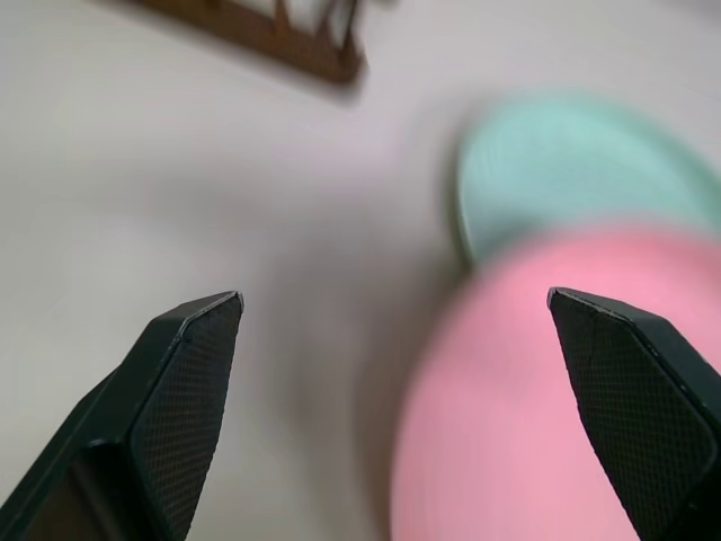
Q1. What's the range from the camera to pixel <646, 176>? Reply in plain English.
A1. From the viewpoint of this photo, pixel <646, 176> is 29.2 cm away.

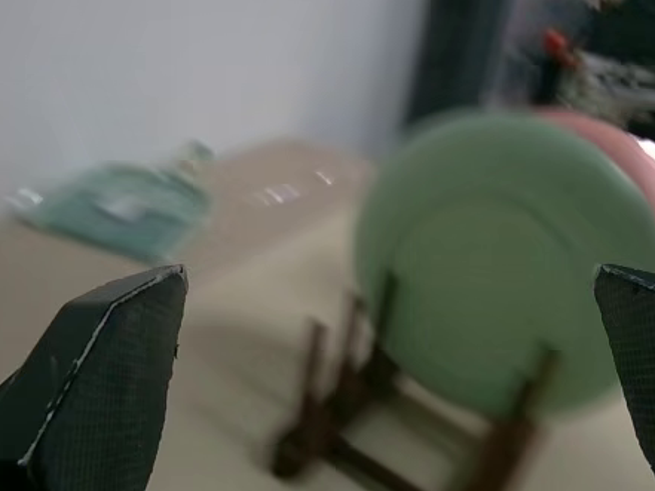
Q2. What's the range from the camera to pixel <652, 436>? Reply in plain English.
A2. From the viewpoint of this photo, pixel <652, 436> is 8.3 cm away.

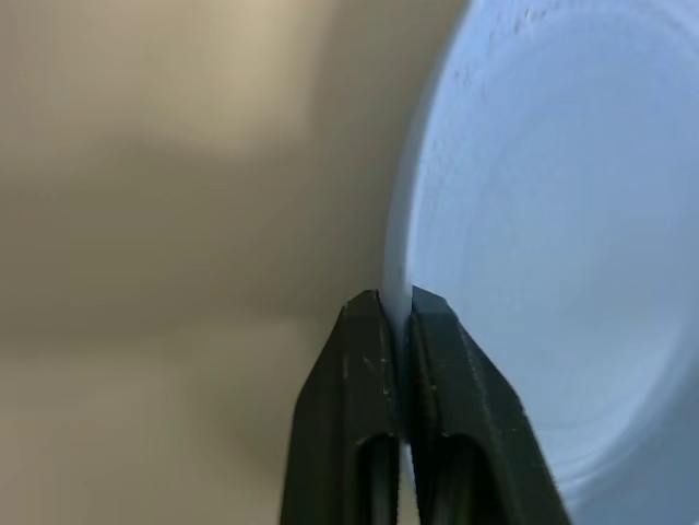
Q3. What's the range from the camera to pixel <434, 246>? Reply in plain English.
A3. From the viewpoint of this photo, pixel <434, 246> is 10.3 cm away.

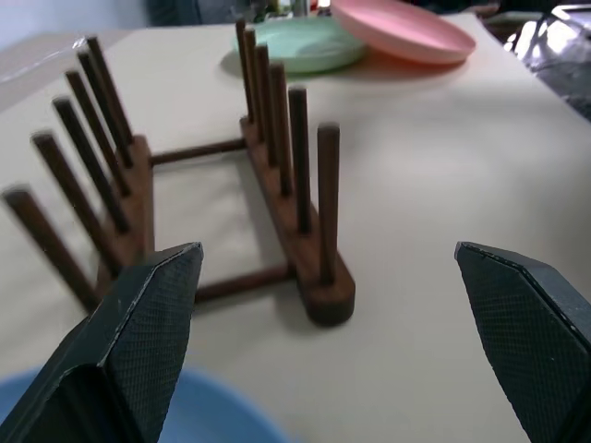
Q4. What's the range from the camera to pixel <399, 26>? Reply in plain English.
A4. From the viewpoint of this photo, pixel <399, 26> is 49.9 cm away.

